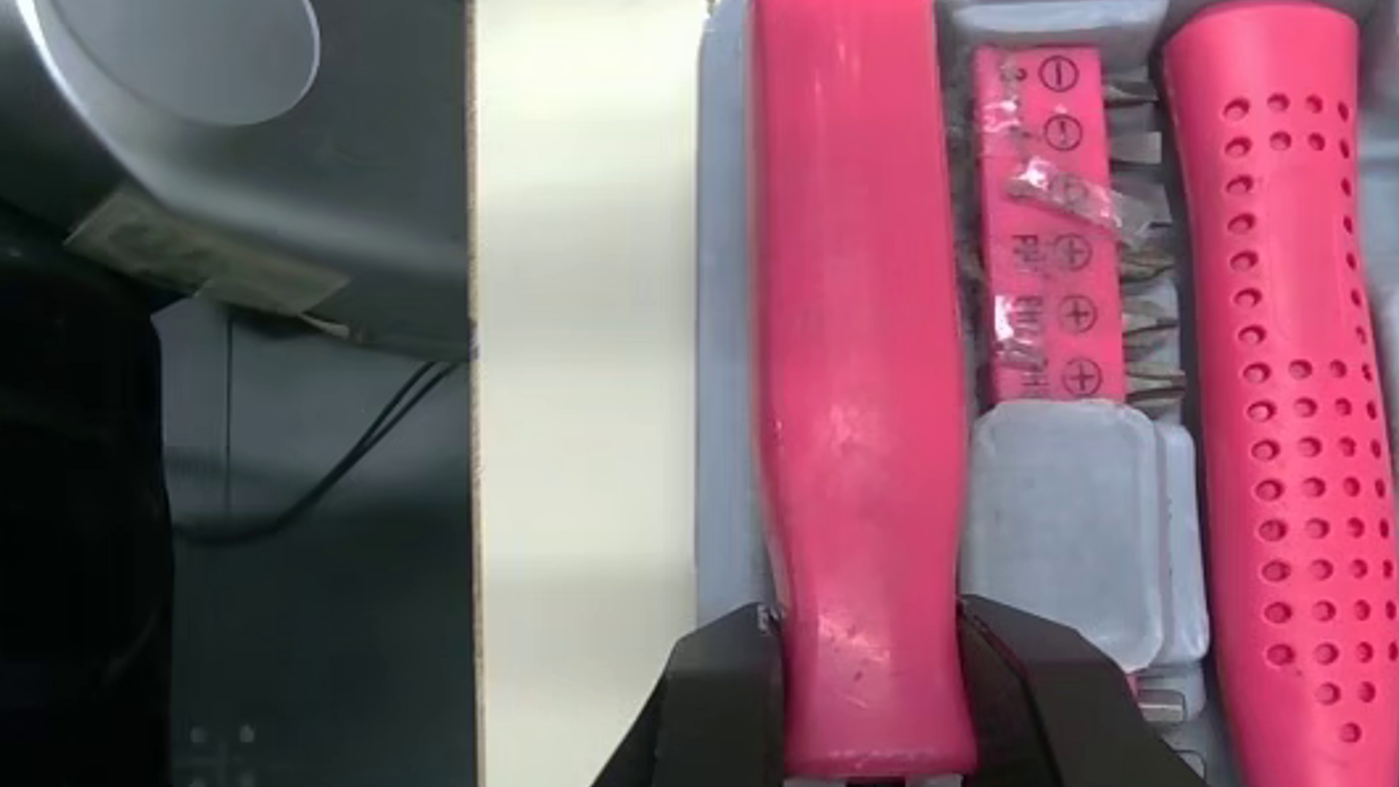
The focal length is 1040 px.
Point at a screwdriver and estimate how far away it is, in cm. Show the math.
Pixel: (851, 373)
Endpoints: (769, 557), (956, 546)
Apparent size = √((956 − 769)² + (557 − 546)²) = 187 px
Actual size ≈ 1.8 cm
Distance from the camera = focal length × actual size / apparent size = 1040 × 1.8 / 187 = 10.0 cm
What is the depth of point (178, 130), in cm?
21.9
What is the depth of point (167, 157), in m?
0.219
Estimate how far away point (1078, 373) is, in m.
0.124
